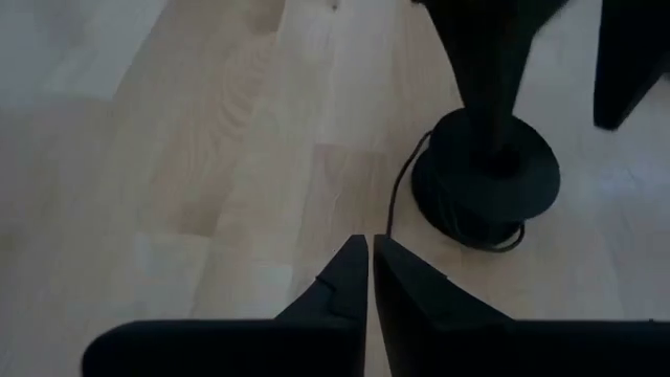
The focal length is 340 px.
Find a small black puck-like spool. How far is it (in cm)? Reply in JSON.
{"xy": [477, 197], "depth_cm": 16.2}
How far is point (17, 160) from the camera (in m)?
0.186
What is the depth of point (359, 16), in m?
0.268
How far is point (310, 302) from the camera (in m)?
0.063
